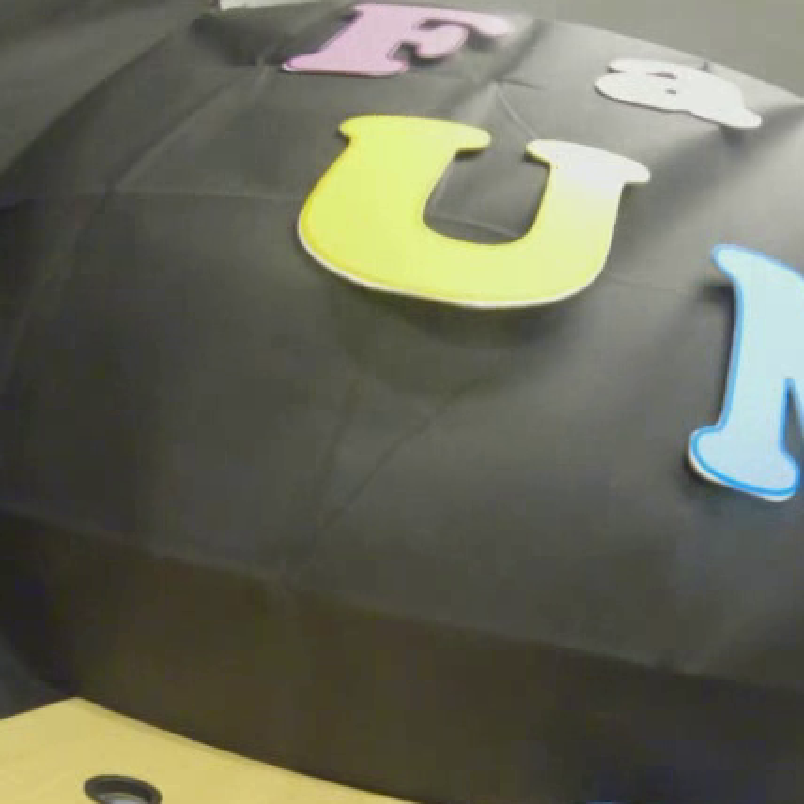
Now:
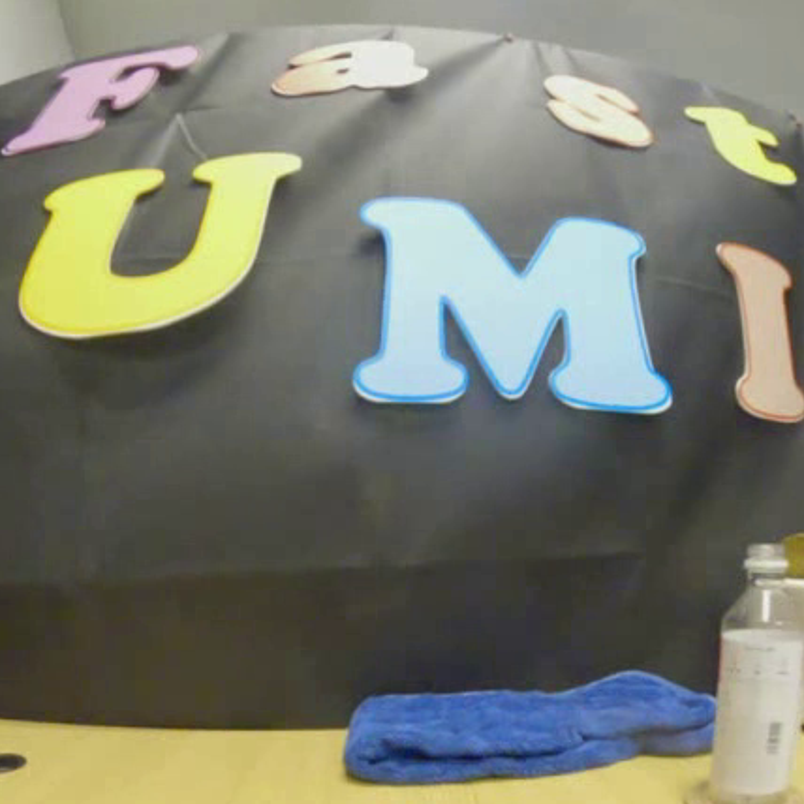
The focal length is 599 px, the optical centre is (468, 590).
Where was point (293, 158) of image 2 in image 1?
[641, 168]
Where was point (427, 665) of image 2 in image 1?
[663, 779]
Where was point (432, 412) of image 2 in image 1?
[756, 506]
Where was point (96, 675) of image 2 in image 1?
[266, 700]
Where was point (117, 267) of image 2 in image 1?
[431, 222]
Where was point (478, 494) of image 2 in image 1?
[775, 605]
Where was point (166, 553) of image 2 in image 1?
[415, 581]
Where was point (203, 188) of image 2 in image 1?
[539, 168]
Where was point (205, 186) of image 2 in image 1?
[542, 166]
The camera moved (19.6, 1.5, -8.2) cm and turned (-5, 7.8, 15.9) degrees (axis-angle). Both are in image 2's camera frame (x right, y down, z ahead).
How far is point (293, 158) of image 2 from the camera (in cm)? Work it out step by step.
In image 1: (641, 168)
Lens distortion: too large to triangulate
Depth ≈ 56.6 cm
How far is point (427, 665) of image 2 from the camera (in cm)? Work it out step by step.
In image 1: (663, 779)
Lens distortion: too large to triangulate
Depth ≈ 63.2 cm
